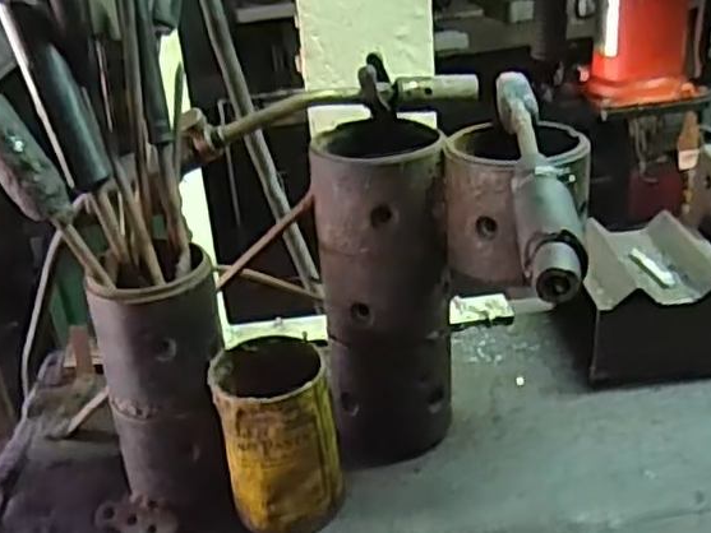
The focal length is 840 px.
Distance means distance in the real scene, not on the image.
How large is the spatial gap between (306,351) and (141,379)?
108mm

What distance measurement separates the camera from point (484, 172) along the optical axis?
19.79 inches

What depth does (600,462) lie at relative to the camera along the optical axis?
599 mm

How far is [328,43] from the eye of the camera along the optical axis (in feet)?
2.652

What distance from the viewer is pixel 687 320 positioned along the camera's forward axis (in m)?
0.655

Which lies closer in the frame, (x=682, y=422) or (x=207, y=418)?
(x=207, y=418)

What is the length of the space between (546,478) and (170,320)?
0.282 meters

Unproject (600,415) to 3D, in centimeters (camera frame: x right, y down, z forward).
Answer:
(18.6, 11.3, 64.5)

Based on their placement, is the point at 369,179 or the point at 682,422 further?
the point at 682,422

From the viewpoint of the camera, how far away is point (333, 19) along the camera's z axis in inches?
31.32

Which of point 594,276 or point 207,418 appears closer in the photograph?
point 207,418

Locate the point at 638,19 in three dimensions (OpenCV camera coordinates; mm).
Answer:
(312, -272, 935)

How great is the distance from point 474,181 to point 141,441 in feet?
0.909

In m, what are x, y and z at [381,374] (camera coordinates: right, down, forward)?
(0.018, 0.075, 0.586)

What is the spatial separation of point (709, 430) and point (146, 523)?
407mm

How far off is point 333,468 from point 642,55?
2.080 feet

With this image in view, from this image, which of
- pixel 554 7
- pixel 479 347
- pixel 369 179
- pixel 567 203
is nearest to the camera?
pixel 567 203

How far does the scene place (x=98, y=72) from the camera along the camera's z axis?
0.540 meters

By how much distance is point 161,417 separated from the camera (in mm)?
549

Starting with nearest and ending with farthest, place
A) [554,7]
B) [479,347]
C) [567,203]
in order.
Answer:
[567,203]
[479,347]
[554,7]

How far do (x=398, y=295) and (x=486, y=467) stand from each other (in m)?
0.148

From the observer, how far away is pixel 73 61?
0.515 metres

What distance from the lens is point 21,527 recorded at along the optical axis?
0.576 metres
